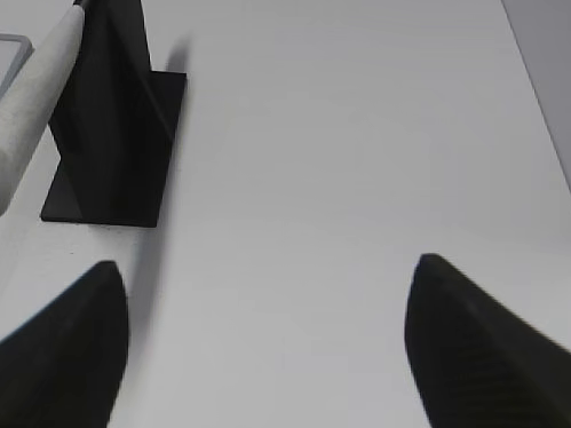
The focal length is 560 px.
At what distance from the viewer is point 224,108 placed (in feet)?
1.501

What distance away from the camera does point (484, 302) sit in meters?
0.098

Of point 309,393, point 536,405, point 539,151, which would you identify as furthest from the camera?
point 539,151

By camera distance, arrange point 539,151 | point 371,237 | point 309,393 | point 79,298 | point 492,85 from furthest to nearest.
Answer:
point 492,85 → point 539,151 → point 371,237 → point 309,393 → point 79,298

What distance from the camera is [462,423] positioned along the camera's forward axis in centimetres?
9.6

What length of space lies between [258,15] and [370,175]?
8.29 inches

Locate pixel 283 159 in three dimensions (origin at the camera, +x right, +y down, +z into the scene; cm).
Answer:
(-0.2, -4.2, 43.1)

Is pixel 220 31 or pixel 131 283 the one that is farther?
pixel 220 31

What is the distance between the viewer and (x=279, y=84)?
1.567 feet

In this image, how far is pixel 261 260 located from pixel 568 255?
0.703ft

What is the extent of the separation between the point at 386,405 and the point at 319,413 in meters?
0.039

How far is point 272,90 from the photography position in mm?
473

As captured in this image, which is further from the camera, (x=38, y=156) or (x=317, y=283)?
(x=38, y=156)

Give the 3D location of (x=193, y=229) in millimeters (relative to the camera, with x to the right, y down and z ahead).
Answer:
(-64, 11, 390)

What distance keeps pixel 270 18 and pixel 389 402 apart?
360mm

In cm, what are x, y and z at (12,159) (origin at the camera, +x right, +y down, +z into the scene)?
(-11.3, -2.3, 23.1)

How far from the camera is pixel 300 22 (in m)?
0.528

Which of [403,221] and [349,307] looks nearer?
[349,307]

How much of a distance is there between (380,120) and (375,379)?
0.214 m

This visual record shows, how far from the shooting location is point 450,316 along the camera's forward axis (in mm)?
98

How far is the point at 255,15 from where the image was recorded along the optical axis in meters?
0.529

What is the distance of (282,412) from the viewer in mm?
325

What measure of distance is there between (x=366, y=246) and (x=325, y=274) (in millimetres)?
37
